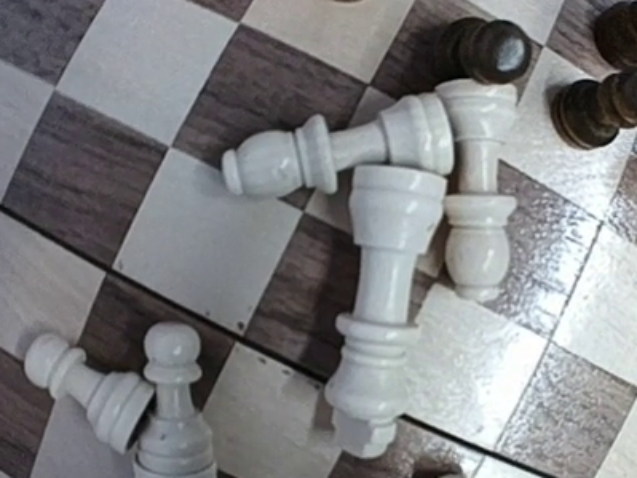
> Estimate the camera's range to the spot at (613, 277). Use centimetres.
11.4 centimetres
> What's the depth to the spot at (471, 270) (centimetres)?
10.1 centimetres
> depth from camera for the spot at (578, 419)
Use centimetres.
11.4 centimetres
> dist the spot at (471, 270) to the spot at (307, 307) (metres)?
0.034 metres
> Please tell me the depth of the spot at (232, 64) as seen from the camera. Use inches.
4.3 inches
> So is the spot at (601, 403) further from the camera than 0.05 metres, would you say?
Yes
